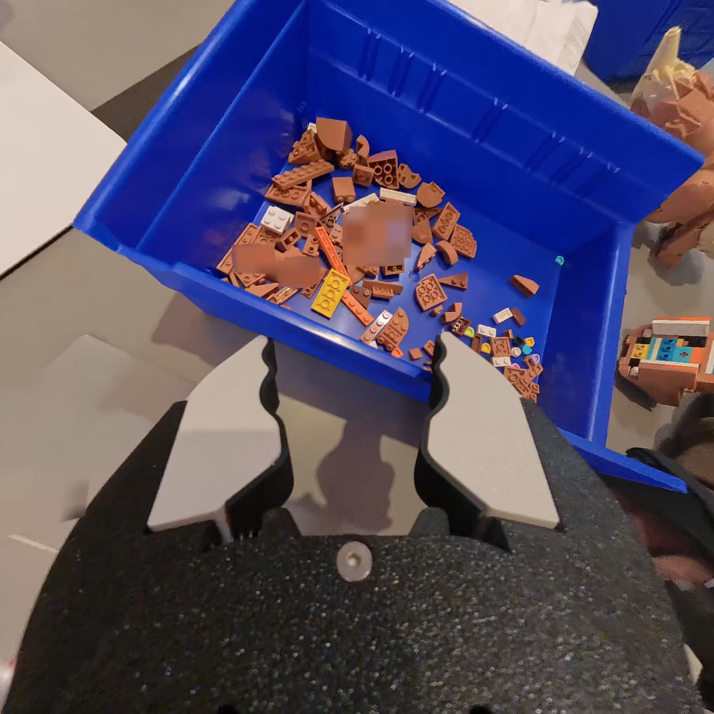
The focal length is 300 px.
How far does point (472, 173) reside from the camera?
24.6 cm

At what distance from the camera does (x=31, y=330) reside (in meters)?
0.183

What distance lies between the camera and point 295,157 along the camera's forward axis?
239 mm

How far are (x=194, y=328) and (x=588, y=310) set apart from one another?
0.292 m

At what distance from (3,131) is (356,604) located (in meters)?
0.337

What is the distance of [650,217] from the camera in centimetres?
28.3

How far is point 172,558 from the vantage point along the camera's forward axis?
5.4 centimetres

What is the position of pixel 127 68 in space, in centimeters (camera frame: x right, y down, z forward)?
(-17.7, -22.2, 23.1)

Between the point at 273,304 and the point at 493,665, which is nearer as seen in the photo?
the point at 493,665

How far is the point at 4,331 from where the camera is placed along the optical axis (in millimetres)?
179

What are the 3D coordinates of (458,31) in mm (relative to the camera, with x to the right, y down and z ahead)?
(60, -192, 177)

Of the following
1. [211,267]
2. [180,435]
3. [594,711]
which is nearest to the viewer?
[594,711]

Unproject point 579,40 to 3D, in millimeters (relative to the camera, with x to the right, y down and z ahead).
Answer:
(213, -302, 286)

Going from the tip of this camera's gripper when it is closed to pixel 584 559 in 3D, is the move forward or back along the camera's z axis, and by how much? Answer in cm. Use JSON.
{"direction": "back", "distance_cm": 9.1}

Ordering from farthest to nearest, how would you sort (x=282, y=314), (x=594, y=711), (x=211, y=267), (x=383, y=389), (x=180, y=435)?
(x=383, y=389) → (x=211, y=267) → (x=282, y=314) → (x=180, y=435) → (x=594, y=711)

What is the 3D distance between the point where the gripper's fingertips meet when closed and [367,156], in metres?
0.180

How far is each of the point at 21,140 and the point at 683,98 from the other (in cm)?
47.1

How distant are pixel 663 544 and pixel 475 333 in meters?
0.162

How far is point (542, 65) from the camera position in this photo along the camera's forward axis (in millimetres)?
179

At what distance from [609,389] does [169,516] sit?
0.255 metres

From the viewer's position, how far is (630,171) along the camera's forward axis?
0.210 meters

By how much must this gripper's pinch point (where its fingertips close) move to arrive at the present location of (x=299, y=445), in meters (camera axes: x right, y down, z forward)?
(-0.038, 0.070, 0.059)

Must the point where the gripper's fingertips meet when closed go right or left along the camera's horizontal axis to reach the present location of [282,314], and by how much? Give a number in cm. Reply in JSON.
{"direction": "left", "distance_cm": 2.9}

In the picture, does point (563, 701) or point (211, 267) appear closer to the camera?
point (563, 701)

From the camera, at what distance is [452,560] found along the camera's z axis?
50mm

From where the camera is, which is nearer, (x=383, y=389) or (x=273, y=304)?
(x=273, y=304)

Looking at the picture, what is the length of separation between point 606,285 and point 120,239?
0.996ft
